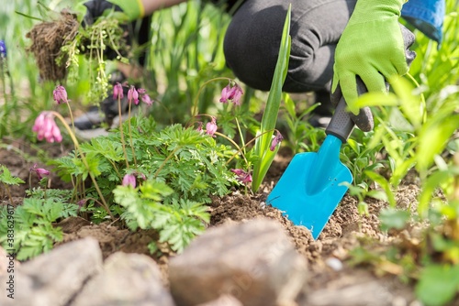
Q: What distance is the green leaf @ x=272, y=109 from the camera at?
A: Approximately 113.3 cm
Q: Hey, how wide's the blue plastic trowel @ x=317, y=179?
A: Approximately 8.9 cm
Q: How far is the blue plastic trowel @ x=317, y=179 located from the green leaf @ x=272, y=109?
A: Approximately 12.2 cm
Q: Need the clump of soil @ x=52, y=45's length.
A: Approximately 11.7 cm
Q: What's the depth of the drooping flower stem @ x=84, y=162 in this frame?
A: Approximately 99.1 cm
